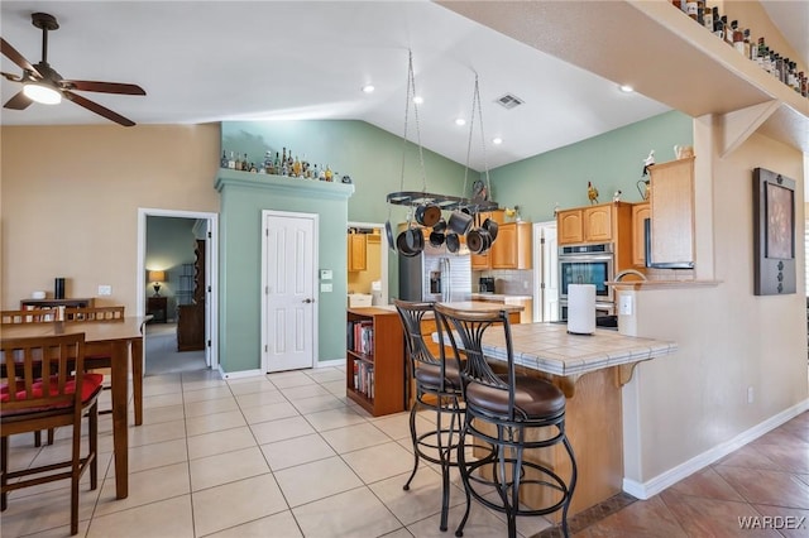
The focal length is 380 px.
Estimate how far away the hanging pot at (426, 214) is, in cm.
340.2
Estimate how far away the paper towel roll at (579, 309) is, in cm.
218.8
